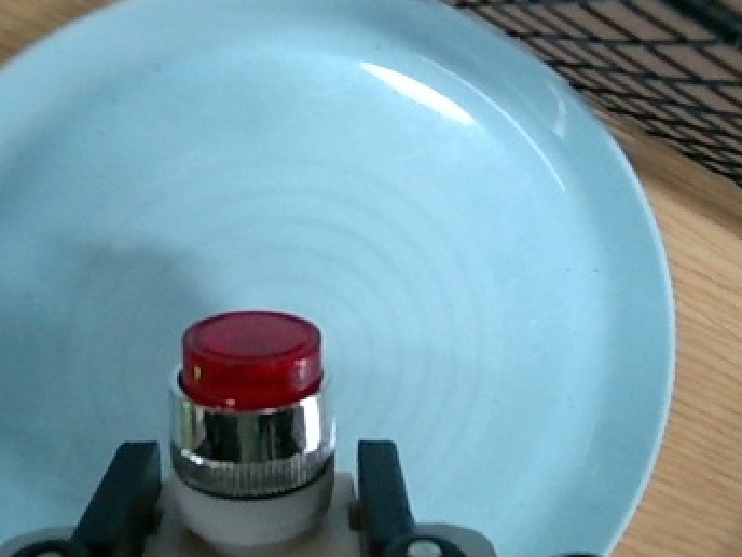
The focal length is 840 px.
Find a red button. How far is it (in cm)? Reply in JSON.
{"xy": [249, 359], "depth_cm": 12.9}
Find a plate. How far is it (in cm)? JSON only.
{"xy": [335, 152], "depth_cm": 19.1}
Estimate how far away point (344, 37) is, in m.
0.182
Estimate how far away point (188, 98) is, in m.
0.182
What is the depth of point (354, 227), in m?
0.196
